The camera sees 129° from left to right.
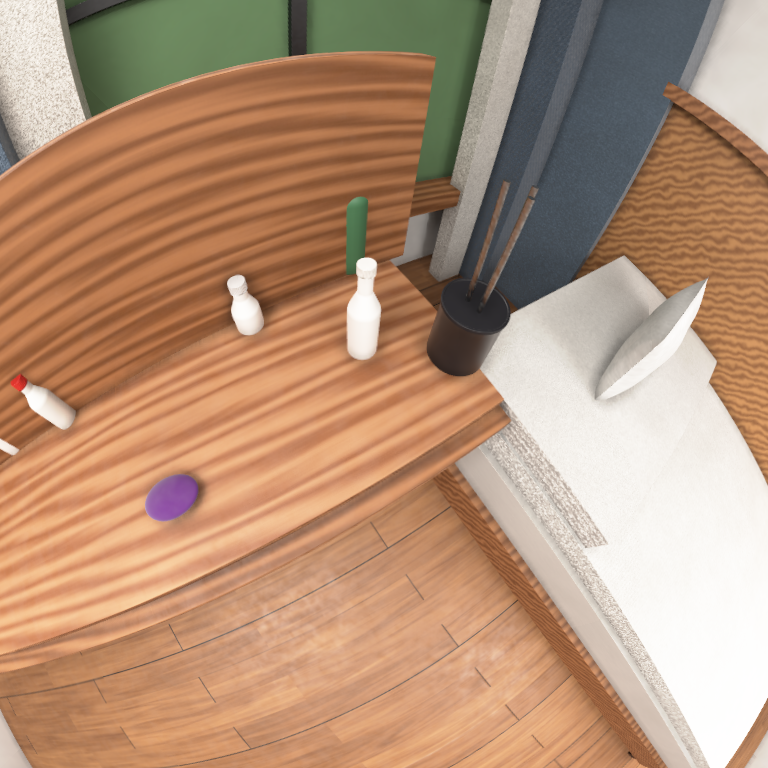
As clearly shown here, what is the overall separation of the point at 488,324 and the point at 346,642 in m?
1.228

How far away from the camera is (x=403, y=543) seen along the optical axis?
126.2cm

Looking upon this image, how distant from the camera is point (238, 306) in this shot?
2.400 ft

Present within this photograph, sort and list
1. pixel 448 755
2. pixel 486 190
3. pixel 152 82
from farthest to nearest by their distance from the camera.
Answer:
pixel 486 190 > pixel 448 755 > pixel 152 82

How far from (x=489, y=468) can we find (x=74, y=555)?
1127 mm

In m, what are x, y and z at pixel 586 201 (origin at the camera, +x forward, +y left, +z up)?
(1.188, -0.902, 0.813)

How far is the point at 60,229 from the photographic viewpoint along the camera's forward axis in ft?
1.166

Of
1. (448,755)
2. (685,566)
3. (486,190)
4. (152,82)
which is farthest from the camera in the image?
(486,190)

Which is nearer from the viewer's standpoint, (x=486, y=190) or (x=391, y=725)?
(x=391, y=725)

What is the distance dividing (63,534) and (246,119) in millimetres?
980

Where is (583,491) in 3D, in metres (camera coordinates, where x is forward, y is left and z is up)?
(0.685, -0.470, -0.253)

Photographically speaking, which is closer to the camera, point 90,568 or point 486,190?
point 90,568

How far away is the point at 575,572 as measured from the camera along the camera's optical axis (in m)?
0.766

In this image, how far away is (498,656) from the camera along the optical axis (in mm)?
1036

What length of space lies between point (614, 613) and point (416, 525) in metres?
0.832

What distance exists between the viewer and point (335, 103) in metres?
0.491

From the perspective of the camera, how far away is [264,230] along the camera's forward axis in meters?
0.659

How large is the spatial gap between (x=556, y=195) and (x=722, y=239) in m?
0.801

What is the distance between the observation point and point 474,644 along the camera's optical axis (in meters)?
1.064

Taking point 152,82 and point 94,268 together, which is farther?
point 152,82

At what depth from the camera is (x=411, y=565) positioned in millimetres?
1220

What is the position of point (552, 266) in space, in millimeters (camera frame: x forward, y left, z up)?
(1551, -871, 607)

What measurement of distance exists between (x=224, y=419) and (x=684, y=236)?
169.6cm
